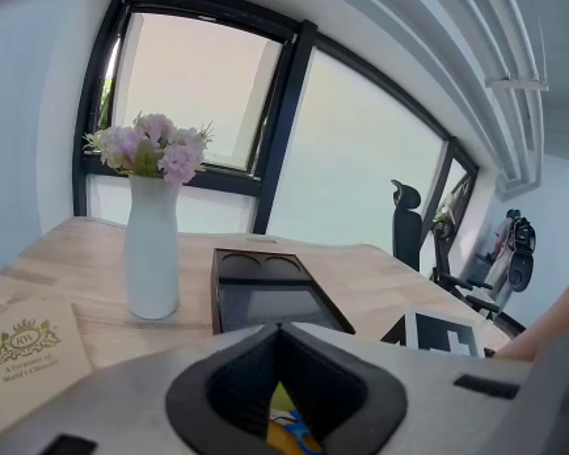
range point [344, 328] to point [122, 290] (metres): 0.414
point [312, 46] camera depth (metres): 0.788
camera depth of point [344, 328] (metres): 0.296
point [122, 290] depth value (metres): 0.308
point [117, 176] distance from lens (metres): 0.739
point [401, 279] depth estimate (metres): 0.711
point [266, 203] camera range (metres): 1.009
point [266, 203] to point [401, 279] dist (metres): 0.712
